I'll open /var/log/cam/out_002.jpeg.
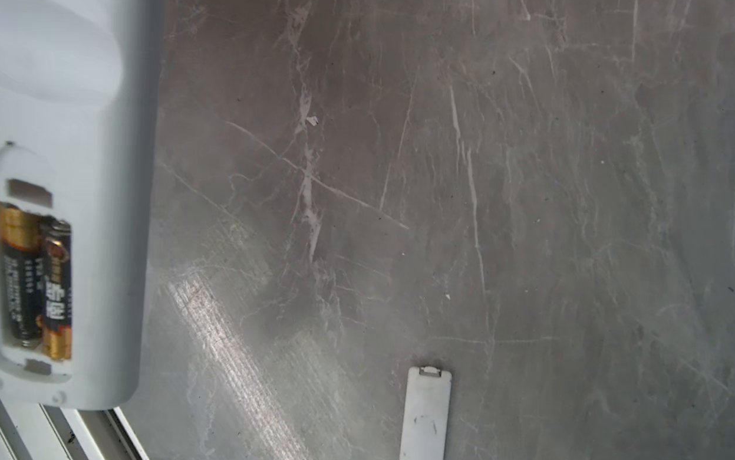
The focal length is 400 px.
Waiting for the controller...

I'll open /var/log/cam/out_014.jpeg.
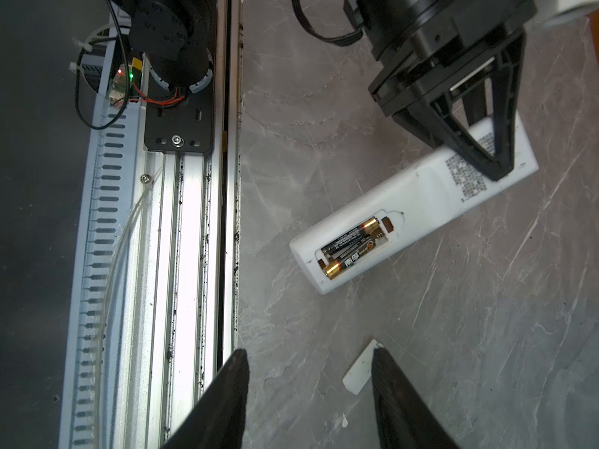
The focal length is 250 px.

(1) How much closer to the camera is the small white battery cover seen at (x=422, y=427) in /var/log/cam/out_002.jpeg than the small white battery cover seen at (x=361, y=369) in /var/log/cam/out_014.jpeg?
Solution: 81 millimetres
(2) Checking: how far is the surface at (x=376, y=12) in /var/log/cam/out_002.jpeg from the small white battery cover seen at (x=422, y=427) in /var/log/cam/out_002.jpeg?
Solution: about 247 millimetres
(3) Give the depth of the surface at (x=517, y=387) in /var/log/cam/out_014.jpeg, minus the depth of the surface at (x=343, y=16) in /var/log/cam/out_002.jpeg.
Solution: 64 millimetres
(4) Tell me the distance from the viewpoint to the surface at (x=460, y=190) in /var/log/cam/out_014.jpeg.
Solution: about 170 millimetres
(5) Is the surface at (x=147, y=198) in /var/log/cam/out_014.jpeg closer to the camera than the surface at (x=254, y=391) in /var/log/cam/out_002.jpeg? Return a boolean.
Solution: false
